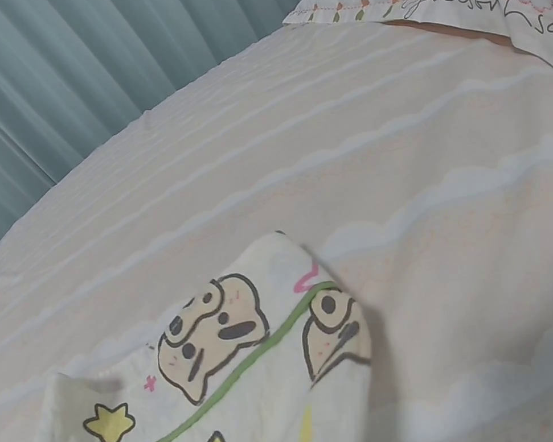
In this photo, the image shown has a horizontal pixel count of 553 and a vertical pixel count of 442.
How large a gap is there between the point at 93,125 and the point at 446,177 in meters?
1.47

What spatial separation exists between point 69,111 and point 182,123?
43.08 inches

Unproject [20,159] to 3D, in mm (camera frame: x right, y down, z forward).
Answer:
(-1229, -384, 1174)

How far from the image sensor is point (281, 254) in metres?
0.11

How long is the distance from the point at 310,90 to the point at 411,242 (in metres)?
0.22

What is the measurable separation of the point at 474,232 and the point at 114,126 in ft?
4.81

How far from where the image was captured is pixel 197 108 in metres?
0.49

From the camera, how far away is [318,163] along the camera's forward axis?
17.5 cm

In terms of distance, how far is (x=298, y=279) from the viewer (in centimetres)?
10.3

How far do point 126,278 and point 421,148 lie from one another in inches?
7.48

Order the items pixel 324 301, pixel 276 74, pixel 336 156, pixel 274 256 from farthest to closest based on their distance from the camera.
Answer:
pixel 276 74, pixel 336 156, pixel 274 256, pixel 324 301

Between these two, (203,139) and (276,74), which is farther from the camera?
(276,74)

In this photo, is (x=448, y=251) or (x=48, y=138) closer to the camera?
(x=448, y=251)

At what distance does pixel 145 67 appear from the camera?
115.3 centimetres

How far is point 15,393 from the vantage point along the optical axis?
0.15 meters

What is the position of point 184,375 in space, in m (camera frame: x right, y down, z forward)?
(-0.035, 0.057, 0.097)

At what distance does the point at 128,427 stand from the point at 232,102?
0.38m

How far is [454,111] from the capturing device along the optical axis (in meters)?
0.16

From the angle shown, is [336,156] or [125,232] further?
[125,232]

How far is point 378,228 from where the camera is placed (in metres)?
0.12

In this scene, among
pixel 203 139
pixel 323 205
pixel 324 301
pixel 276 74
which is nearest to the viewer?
pixel 324 301

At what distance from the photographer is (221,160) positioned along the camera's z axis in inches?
9.73

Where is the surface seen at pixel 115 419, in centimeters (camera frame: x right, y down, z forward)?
(-6.8, 8.0, 9.3)
